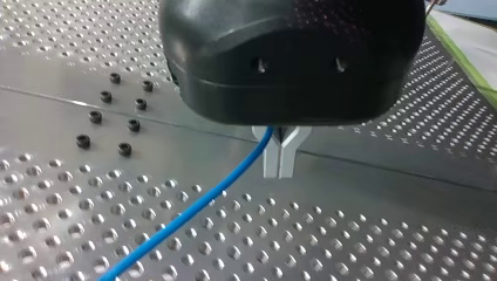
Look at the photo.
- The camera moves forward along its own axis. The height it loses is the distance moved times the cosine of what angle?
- ~51 degrees
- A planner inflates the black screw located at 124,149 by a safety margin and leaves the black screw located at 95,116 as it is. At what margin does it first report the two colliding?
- ~3.4 centimetres
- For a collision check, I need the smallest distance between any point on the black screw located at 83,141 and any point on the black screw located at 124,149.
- ~2.1 centimetres
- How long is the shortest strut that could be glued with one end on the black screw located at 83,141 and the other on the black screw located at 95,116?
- ~2.2 centimetres
